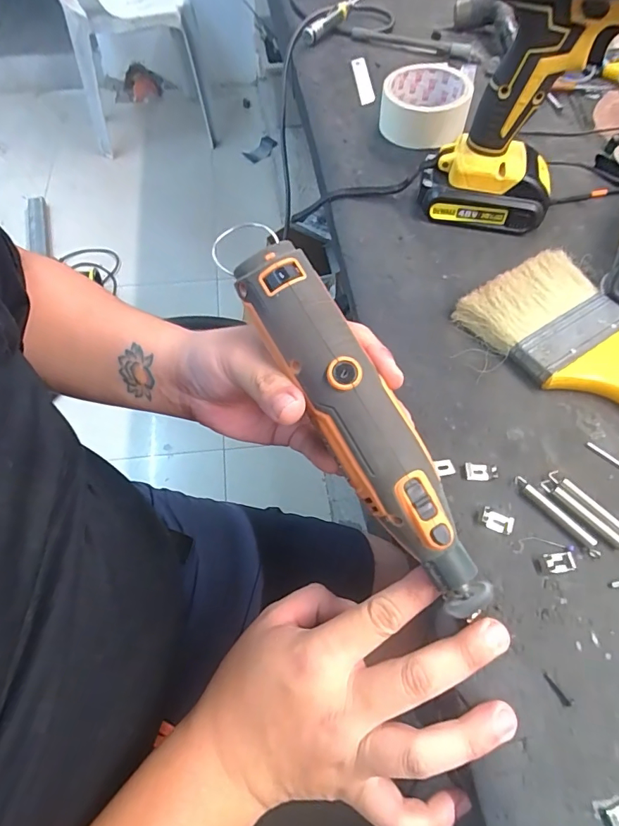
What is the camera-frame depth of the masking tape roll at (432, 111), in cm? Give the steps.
Edges: (379, 105), (470, 105)
True span parallel to the image plane ≈ 9.6 cm
Span in the image = 470 - 379 = 91 px
Focal length ≈ 440 px
Depth = focal length × true span / span in the image = 440 × 9.6 / 91 = 46.4 cm
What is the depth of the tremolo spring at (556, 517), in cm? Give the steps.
Edges: (515, 478), (600, 554)
True span parallel to the image plane ≈ 7.2 cm
Span in the image = √((600 - 515)² + (554 - 478)²) = 114 px
Depth = focal length × true span / span in the image = 440 × 7.2 / 114 = 27.8 cm
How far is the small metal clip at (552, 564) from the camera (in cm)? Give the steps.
Edges: (534, 566), (575, 561)
True span parallel to the image plane ≈ 2.5 cm
Span in the image = √((575 - 534)² + (566 - 561)²) = 41 px
Depth = focal length × true span / span in the image = 440 × 2.5 / 41 = 26.8 cm
